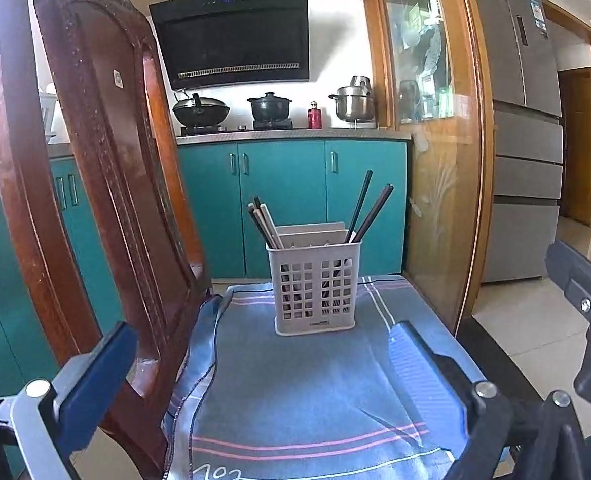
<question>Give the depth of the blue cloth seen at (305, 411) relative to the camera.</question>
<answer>Maybe 0.34m.</answer>
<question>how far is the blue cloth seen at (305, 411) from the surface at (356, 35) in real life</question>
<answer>Estimated: 2.16m.</answer>
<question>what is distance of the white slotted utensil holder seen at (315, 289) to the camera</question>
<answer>0.48m from the camera.</answer>
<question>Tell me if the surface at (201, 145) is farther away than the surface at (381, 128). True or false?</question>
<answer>false</answer>
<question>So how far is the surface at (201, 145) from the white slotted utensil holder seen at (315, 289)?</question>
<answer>Close to 1.18m.</answer>
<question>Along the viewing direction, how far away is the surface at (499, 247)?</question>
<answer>I'd estimate 1.45m.</answer>
